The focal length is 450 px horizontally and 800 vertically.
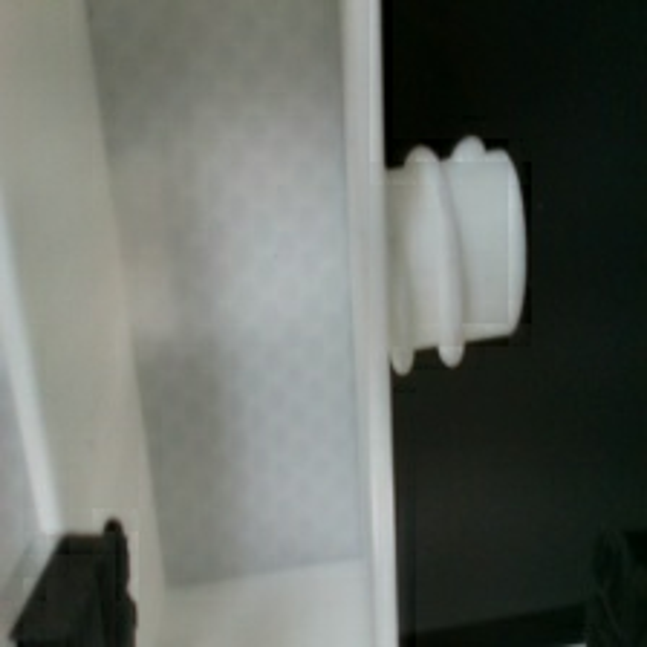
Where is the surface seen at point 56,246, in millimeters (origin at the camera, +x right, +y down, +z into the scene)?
(-54, -8, 91)

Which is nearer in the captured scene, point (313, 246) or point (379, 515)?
point (379, 515)

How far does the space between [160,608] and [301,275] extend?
7.3 cm

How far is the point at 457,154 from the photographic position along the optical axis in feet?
0.293

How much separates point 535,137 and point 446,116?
23 mm

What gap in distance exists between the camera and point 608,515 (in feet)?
0.455

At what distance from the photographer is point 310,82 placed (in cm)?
11.2

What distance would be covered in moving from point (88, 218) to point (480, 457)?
0.110 metres

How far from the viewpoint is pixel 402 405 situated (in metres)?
0.130

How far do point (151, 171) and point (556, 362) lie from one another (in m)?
0.113

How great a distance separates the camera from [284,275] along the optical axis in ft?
0.397

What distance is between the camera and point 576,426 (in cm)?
13.3

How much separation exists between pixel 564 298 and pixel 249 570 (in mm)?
100

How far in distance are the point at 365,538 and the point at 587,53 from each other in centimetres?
9.4

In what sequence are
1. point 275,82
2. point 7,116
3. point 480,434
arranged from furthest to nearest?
point 480,434 → point 275,82 → point 7,116

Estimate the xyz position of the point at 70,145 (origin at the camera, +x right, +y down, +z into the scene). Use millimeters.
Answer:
(-55, -21, 98)

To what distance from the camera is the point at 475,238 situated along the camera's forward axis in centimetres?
8.4

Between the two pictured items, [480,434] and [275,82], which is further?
[480,434]

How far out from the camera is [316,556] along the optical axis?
0.137 metres

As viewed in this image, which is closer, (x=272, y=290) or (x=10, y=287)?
(x=10, y=287)

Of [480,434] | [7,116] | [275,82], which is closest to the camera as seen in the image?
[7,116]

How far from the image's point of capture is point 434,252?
0.083 m

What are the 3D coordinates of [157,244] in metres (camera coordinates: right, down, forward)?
(-0.044, -0.011, 0.119)
